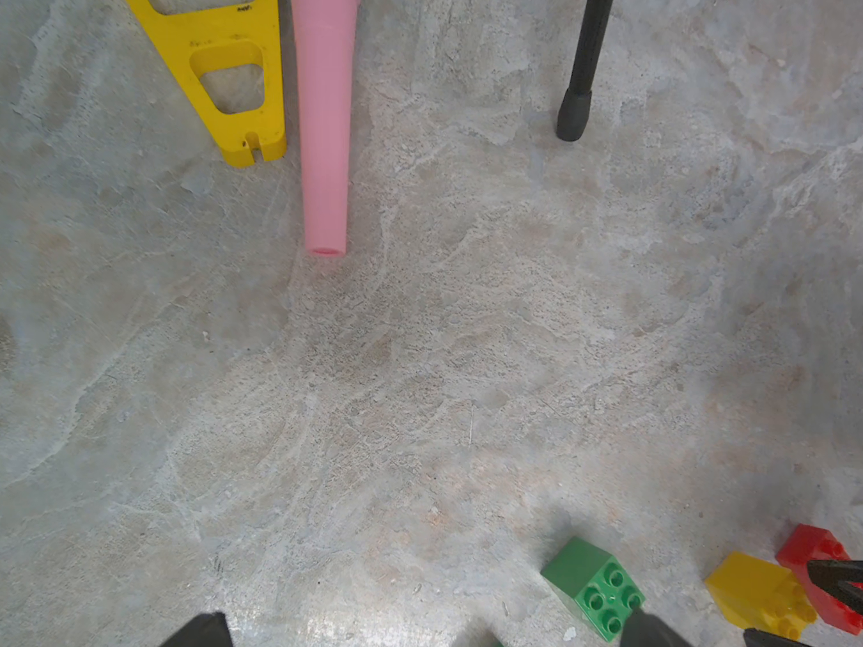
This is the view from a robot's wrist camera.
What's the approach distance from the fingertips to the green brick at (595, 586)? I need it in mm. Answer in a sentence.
The axial distance from the jaws to the green brick at (595, 586) is 99 mm.
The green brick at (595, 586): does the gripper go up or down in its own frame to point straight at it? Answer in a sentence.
To aim directly at the green brick at (595, 586), the end effector must shift, in its own frame, down.
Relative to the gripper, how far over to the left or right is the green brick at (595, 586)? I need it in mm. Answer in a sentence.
The TCP must translate sideways to align with the green brick at (595, 586), by 92 mm to the right.
